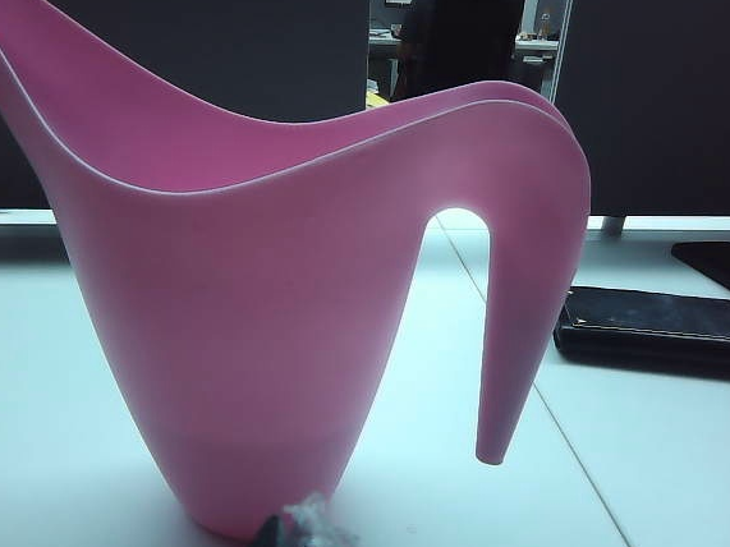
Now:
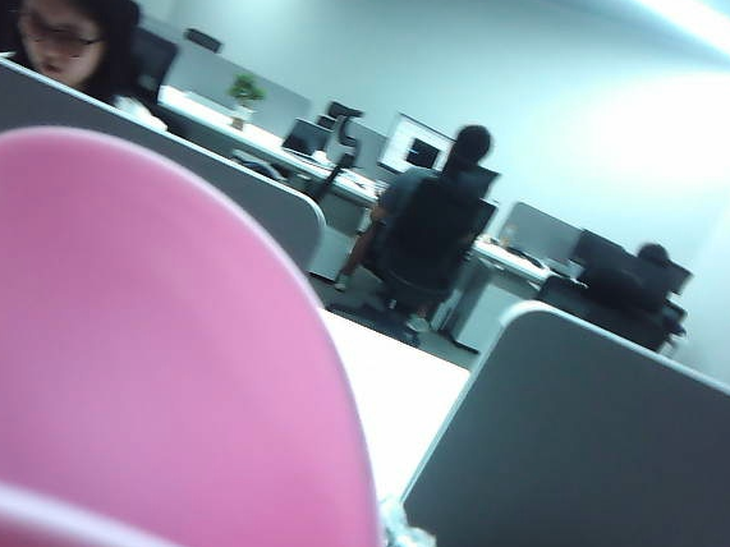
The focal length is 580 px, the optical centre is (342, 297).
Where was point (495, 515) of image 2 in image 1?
[639, 141]
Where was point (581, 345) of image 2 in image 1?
out of view
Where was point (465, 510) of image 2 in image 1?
[608, 147]
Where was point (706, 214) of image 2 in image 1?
out of view
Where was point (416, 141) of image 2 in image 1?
out of view
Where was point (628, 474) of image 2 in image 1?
out of view
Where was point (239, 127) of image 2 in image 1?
hidden
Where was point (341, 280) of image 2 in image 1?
hidden
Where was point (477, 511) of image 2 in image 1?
[620, 144]
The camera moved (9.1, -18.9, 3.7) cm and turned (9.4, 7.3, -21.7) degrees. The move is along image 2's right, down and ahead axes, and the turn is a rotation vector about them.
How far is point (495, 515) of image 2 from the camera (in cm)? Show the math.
Match in image 1: (639, 141)
Lens distortion: small
Without the rotation = (639, 141) rotated by (-9.4, -7.3, 21.7) degrees = (565, 341)
Shift in y = 341 - 515 = -174 px
Pixels from centre = 341 - 297 = 44 px
Depth = (focal length * move down - pixels from centre * move ahead) / shift = (580 * (-18.9) - 44 * 3.7) / (-174) = (-10962 - 162.8) / (-174) = -11124.8 / (-174) = 63.9 cm
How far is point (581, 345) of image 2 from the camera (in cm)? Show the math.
Match in image 1: out of view, so can't triangulate
Depth ≈ 58.5 cm
